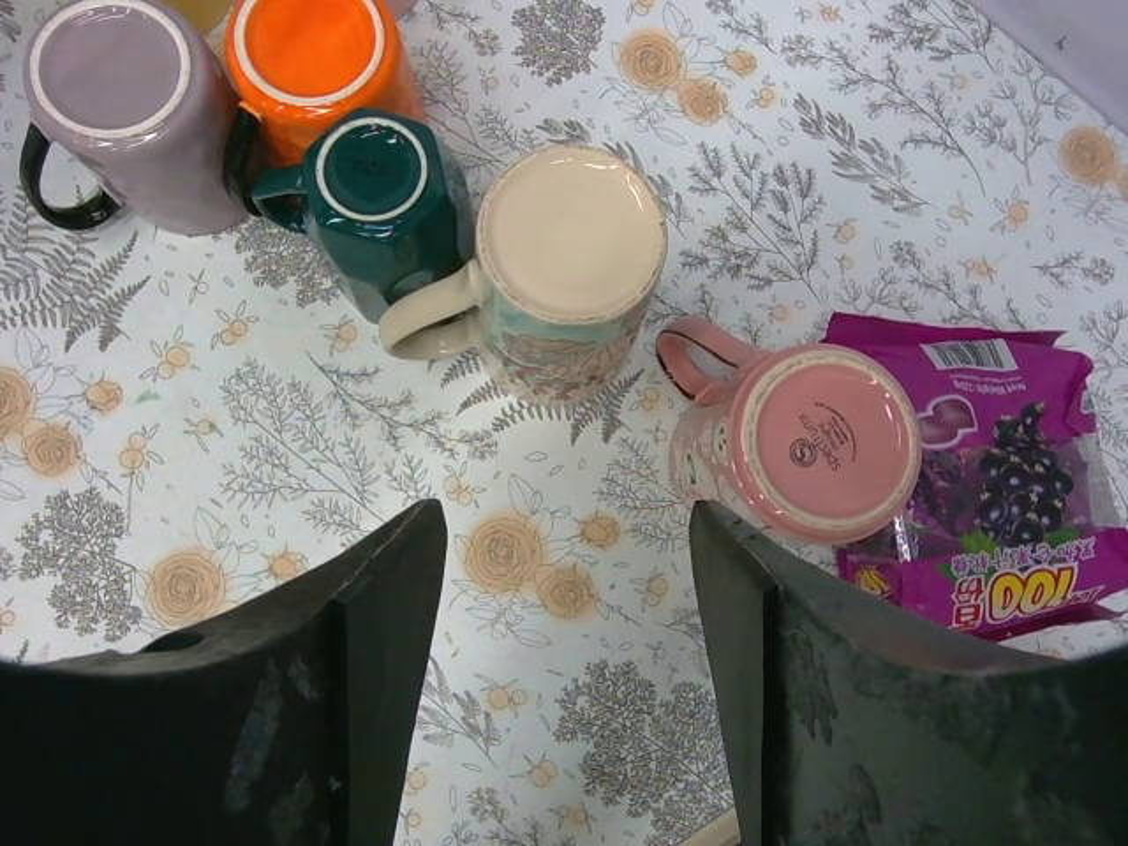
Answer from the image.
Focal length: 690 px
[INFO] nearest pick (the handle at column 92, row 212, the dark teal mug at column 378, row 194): the dark teal mug
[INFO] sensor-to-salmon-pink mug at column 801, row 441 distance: 289mm
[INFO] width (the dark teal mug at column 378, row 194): 70mm
